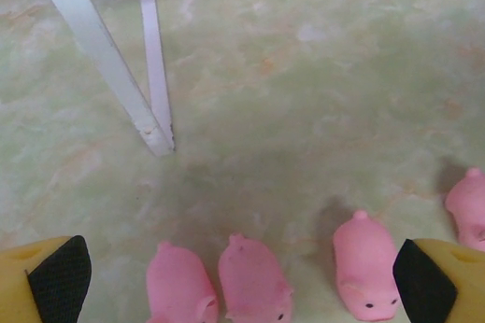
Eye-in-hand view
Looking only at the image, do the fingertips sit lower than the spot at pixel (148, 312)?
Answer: No.
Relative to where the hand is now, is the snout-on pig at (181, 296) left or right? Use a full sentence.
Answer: Aligning the TCP with the snout-on pig at (181, 296) requires a shift to the left.
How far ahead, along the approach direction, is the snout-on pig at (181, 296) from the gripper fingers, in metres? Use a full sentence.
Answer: The forward offset of the snout-on pig at (181, 296) from the gripper's fingertips along the gripper's axis is 0.037 m.
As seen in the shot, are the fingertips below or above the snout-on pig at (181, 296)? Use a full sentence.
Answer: The fingertips appear above the snout-on pig at (181, 296) in the shot.
